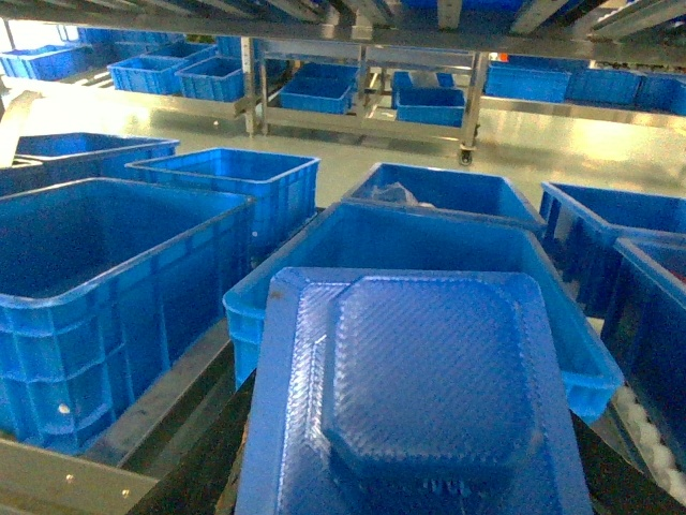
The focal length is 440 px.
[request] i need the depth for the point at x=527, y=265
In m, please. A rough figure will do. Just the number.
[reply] 0.62
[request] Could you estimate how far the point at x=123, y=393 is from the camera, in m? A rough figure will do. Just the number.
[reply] 0.45
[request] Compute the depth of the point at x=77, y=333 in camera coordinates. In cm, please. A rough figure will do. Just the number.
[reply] 38
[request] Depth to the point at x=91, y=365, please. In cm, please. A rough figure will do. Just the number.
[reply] 40
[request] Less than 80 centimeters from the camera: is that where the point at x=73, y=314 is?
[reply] Yep.
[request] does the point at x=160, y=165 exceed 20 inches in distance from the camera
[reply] Yep.
